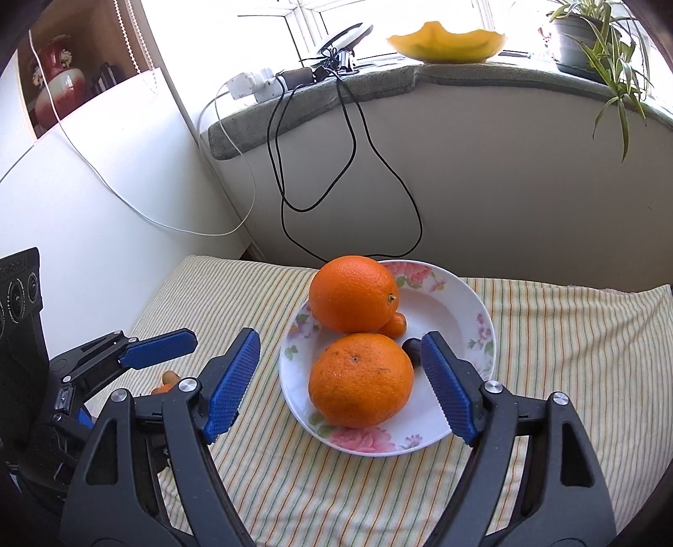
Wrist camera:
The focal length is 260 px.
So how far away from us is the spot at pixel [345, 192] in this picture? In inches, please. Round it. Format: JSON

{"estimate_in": 17}

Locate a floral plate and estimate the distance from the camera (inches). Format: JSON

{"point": [459, 312], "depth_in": 8}

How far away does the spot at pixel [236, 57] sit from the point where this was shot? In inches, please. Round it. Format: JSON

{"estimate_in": 19}

